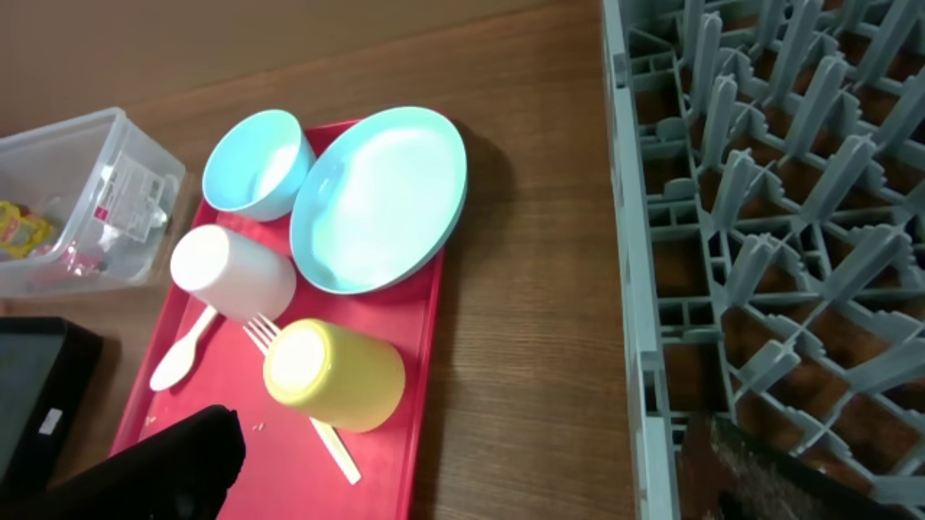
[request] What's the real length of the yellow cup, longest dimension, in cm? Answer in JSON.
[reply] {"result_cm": 10.0}
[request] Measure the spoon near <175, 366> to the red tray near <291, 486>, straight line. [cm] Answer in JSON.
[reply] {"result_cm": 17.7}
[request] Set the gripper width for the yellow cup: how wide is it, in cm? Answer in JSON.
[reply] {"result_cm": 6.2}
